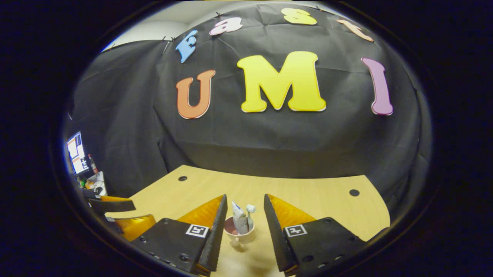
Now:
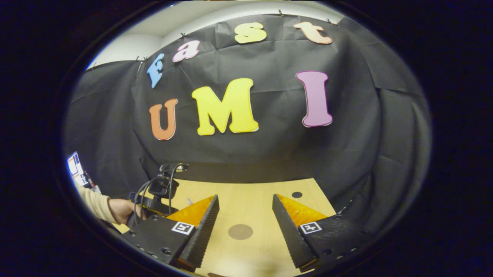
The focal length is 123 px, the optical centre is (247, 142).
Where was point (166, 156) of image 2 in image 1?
[193, 138]
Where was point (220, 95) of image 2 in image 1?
[277, 65]
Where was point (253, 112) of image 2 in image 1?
[320, 88]
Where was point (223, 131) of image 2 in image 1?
[278, 108]
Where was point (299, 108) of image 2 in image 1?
[367, 92]
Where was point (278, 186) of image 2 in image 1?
[332, 182]
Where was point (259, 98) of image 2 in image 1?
[324, 75]
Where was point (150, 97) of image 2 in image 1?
[178, 72]
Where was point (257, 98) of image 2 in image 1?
[321, 75]
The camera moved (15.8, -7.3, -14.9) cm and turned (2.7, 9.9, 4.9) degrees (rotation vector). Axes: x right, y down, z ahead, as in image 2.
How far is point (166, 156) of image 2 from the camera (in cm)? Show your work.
Match in image 1: (193, 138)
Lens distortion: too large to triangulate
Estimated depth ≈ 73.7 cm
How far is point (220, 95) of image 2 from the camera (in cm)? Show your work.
Match in image 1: (277, 65)
Lens distortion: too large to triangulate
Estimated depth ≈ 59.1 cm
